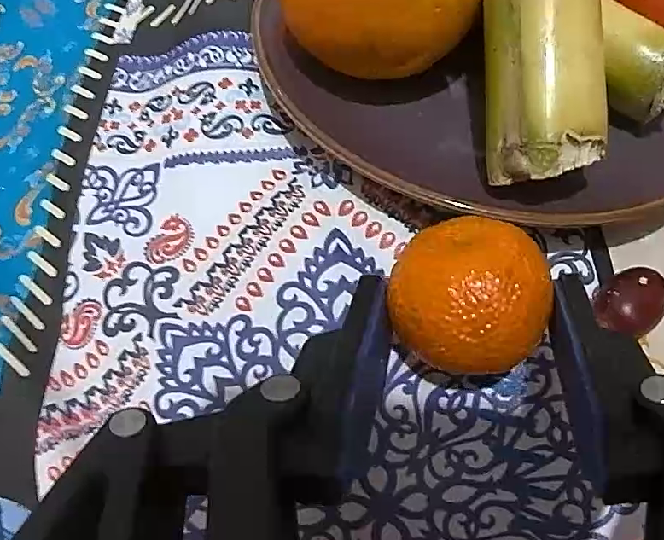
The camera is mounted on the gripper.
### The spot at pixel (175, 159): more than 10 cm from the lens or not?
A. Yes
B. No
A

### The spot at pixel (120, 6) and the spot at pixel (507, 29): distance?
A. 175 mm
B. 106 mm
A

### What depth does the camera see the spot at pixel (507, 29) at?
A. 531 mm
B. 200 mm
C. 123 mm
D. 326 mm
C

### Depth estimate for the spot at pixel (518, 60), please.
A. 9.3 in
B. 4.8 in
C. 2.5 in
B

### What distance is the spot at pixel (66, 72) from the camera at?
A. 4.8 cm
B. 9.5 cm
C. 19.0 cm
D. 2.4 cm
C

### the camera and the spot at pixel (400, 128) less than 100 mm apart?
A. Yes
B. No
B

